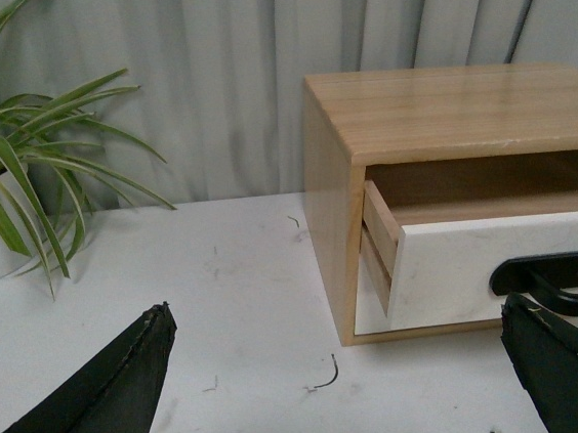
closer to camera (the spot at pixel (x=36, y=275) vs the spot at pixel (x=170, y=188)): The spot at pixel (x=36, y=275).
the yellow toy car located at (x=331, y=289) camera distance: Not in the image.
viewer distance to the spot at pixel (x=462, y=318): 27.0cm.
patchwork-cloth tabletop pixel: Patchwork-cloth tabletop not found.
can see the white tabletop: Yes.
